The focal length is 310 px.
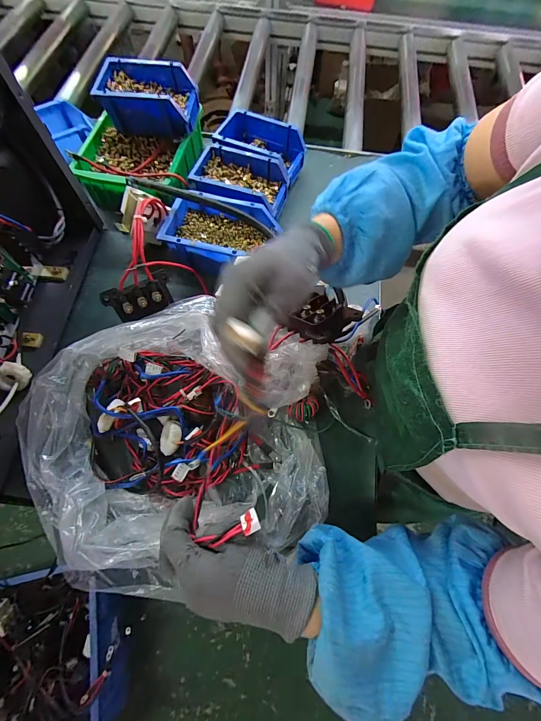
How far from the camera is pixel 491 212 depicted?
215mm

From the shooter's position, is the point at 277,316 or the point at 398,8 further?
the point at 398,8

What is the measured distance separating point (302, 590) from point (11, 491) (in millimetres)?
399

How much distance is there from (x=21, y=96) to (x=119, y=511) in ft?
1.723

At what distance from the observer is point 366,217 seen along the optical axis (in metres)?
0.276

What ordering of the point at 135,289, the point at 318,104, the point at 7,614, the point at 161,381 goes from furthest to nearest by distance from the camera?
the point at 318,104 > the point at 7,614 > the point at 135,289 > the point at 161,381

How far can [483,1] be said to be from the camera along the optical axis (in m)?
1.038

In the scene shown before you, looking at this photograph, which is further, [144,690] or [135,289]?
[144,690]

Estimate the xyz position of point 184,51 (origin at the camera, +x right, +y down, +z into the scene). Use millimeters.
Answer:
(-513, -1848, 1823)

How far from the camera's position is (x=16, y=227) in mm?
401

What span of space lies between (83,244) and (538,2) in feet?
5.796

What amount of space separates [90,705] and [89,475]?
836mm

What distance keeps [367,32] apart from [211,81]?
3.875ft

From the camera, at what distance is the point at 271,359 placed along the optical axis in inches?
14.14

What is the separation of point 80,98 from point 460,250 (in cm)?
105.3

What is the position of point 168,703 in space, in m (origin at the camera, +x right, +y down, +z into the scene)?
(-0.301, 1.012, 0.901)

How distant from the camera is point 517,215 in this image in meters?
0.194

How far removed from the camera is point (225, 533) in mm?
257

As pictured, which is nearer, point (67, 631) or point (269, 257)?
point (269, 257)

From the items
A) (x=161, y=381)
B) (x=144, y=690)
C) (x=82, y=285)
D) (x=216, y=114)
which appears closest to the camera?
(x=161, y=381)

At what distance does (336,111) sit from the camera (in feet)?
6.366

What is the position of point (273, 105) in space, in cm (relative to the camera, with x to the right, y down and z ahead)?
(1.3, -98.4, 117.5)

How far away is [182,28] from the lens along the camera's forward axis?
3.168 feet
